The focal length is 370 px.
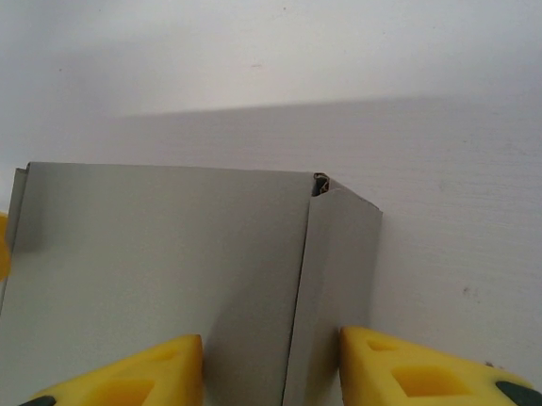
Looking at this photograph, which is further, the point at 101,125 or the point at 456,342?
the point at 101,125

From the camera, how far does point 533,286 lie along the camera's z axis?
0.312 ft

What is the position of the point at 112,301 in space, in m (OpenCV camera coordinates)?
(-0.050, 0.031, 0.113)

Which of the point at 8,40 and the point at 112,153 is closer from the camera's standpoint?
the point at 112,153

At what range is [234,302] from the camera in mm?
90

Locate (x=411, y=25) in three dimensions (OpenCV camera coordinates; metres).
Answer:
(0.046, -0.058, 0.122)

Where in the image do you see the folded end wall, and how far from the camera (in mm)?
(336, 265), 87 mm

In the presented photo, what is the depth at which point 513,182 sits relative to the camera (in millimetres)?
101

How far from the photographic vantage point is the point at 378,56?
0.13 metres

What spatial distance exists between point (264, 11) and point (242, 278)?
0.393 ft

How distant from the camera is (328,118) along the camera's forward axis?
0.13m

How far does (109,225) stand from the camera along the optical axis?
0.393 ft

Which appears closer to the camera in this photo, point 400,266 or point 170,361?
point 170,361

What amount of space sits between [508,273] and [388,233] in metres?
0.03

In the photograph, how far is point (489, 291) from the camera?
10.0 cm

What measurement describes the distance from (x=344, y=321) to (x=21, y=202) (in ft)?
0.47

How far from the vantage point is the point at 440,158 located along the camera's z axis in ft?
0.37

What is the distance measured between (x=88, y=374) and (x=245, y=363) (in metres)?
0.03
